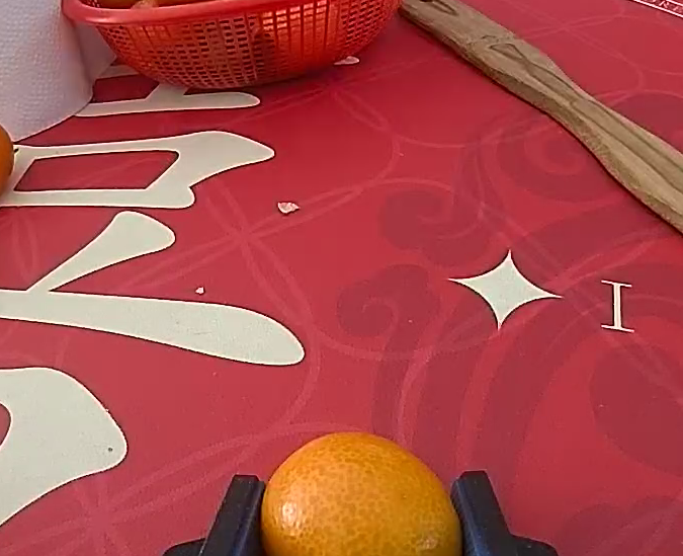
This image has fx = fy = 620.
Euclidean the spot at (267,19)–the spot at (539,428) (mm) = 168
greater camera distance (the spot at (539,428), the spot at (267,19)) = spot at (267,19)
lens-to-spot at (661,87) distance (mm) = 245
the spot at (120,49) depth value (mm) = 242
